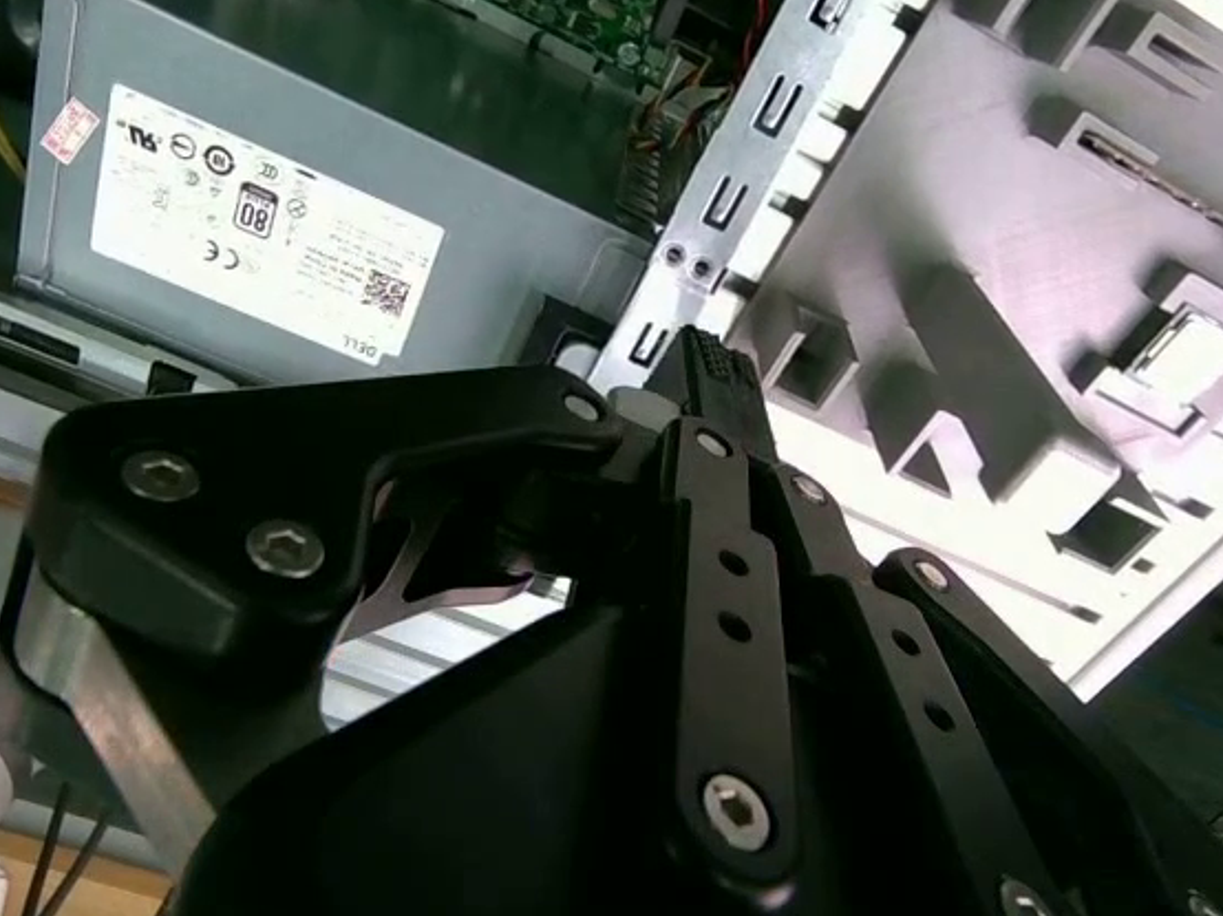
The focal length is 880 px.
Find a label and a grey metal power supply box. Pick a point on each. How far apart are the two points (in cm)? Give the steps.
Label: at (210, 212), depth ≈ 20.5 cm
Grey metal power supply box: at (303, 175), depth ≈ 19.9 cm
Difference across the image ≈ 2.5 cm
Depth difference = 20.5 − 19.9 = 0.6 cm
Total distance = √(difference across the image² + depth difference²) = √(2.5² + 0.6²) = 2.6 cm
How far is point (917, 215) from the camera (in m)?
0.353
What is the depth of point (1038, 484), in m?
0.251
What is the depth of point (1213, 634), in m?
1.578
